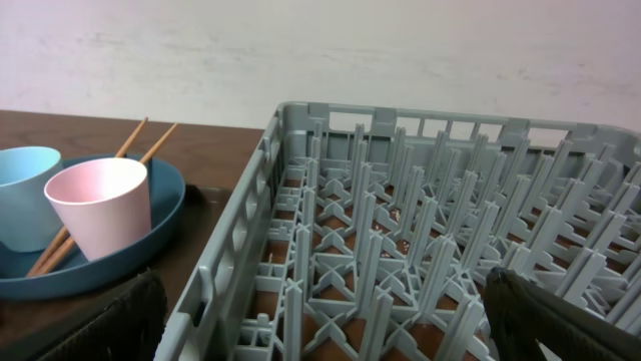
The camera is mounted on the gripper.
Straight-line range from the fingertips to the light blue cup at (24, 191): 309 mm.
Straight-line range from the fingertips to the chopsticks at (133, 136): 414 mm.
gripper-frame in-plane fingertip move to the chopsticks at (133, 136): 242 mm to the left; 54 mm down.
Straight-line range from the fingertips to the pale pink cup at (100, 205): 235 mm.
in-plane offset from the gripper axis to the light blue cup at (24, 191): 251 mm to the left; 52 mm down.
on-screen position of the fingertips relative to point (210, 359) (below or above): Above.
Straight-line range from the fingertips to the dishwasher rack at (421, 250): 238 mm.
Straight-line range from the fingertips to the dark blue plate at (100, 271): 245 mm.
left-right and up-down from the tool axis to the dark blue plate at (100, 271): 177 mm to the left; 105 mm down.
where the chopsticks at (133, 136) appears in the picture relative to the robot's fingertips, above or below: Above.
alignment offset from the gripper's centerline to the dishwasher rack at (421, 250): 97 mm to the right; 119 mm down.
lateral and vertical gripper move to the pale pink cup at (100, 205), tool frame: 173 mm to the left; 54 mm down.
